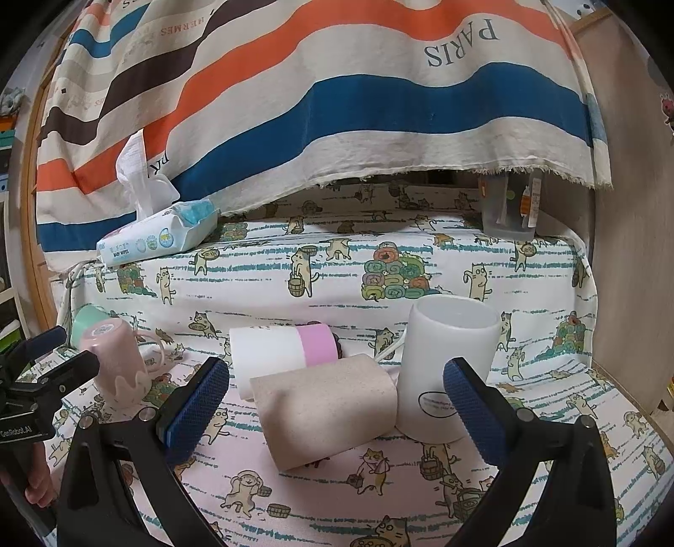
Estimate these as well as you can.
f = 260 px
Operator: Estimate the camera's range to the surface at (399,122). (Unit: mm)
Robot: 224
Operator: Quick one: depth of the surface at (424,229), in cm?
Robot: 32.3
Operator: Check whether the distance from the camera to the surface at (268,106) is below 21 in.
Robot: Yep.
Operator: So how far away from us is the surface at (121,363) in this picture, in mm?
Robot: 207
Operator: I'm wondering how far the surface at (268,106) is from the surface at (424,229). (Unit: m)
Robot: 0.261
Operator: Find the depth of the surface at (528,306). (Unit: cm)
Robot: 26.6
